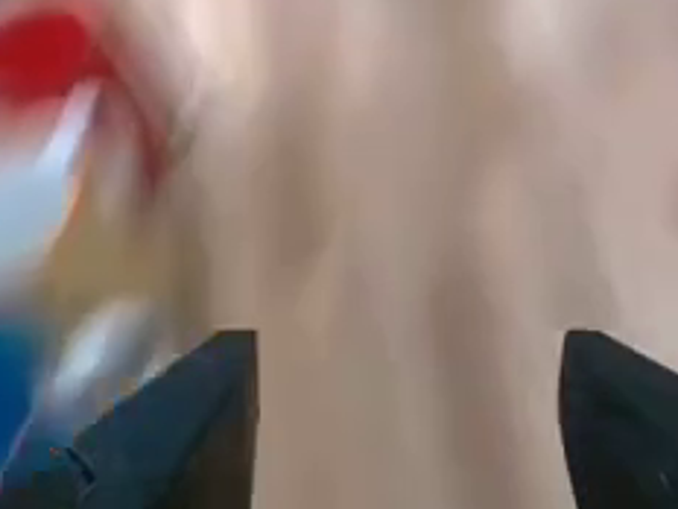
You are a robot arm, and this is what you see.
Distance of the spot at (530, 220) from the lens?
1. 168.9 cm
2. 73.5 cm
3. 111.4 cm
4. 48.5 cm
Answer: 4
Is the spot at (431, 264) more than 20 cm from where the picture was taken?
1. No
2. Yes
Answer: 2
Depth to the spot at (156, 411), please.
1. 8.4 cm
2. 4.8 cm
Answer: 1
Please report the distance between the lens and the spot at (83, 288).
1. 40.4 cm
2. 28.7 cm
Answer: 1
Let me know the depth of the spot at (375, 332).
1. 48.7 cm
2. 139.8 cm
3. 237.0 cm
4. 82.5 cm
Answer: 1
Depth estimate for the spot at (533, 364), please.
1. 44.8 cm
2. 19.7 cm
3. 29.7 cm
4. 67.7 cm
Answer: 1
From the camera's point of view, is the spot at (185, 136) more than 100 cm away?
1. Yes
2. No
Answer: 2
